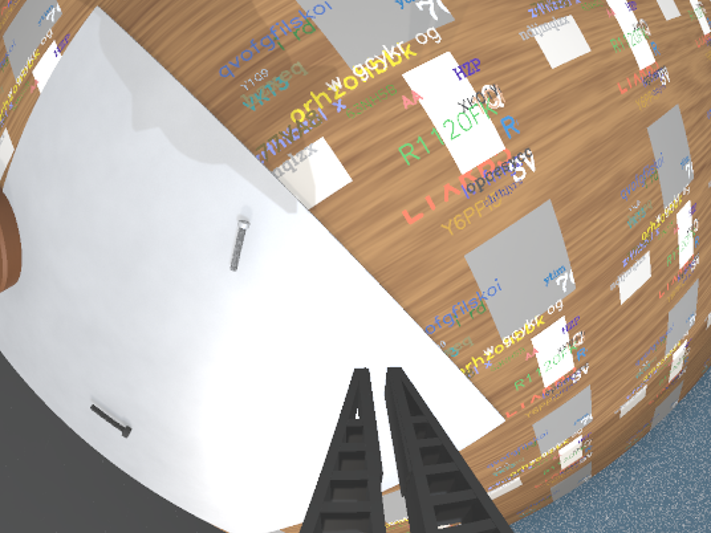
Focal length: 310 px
In this image, the depth of point (460, 337) is roughly 18.3 centimeters.
The z-distance from the camera to point (157, 92) is 12.4 centimeters.
The additional distance from the camera to point (573, 277), beyond the bolt near (239, 244), is 2.5 centimeters.
Point (645, 155) is at a depth of 14.8 centimeters.
Relative to the camera, point (394, 480) sits at a depth of 22.8 centimeters.
The distance separating point (460, 337) and the bolt near (239, 244) is roughly 13.9 centimeters.
The distance between the lens and point (585, 497) is 27.2 centimeters.
